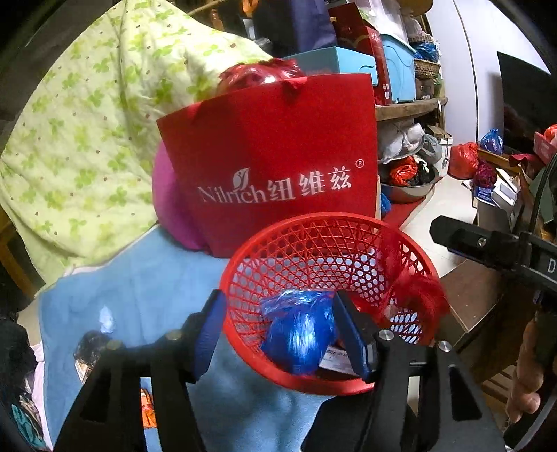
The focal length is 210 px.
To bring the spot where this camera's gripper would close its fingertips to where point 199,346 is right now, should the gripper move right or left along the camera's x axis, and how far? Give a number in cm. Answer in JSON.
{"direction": "left", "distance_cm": 3.2}

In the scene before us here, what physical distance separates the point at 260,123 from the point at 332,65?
0.380m

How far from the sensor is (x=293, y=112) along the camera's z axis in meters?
0.229

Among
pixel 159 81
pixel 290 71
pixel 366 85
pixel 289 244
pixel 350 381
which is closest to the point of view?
pixel 350 381

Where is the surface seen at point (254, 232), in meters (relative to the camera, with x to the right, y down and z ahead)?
(-0.042, -0.012, 0.385)

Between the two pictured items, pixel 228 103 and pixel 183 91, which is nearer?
pixel 228 103

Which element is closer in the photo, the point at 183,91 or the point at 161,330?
the point at 161,330

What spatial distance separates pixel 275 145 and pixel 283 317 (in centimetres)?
21.0

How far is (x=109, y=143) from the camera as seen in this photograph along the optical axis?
686mm

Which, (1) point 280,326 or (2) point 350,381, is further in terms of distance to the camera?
(1) point 280,326

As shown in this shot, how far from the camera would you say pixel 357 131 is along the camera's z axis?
251 mm

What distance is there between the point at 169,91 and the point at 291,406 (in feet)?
2.832

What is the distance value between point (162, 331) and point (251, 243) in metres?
0.264

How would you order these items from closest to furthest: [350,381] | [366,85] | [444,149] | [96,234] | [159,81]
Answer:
1. [350,381]
2. [366,85]
3. [159,81]
4. [96,234]
5. [444,149]

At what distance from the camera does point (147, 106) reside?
57.0 cm

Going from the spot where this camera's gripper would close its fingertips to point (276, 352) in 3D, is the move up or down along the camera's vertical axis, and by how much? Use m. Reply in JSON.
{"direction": "down", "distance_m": 0.079}

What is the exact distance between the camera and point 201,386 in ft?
0.828

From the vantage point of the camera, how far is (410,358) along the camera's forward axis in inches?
2.39

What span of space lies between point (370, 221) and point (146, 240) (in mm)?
724

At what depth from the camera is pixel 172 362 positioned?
62mm

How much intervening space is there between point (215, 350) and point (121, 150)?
0.966m

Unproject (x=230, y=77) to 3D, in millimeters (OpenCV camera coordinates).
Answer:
(-109, -376, 380)

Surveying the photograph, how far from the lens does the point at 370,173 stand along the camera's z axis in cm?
29.8

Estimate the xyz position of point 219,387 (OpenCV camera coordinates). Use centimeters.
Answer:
(-8.4, 21.7, 24.9)

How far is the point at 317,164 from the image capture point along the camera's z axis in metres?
0.283

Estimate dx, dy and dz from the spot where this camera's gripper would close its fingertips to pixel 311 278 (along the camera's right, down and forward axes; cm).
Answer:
(5.8, 3.2, 22.3)

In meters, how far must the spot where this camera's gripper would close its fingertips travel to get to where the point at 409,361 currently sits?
0.088
